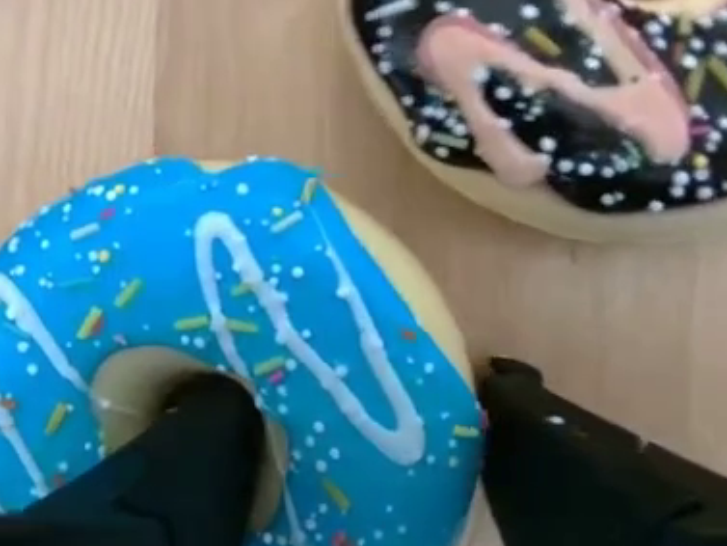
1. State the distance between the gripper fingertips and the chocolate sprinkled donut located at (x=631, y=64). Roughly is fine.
Around 6 centimetres, I'd say.
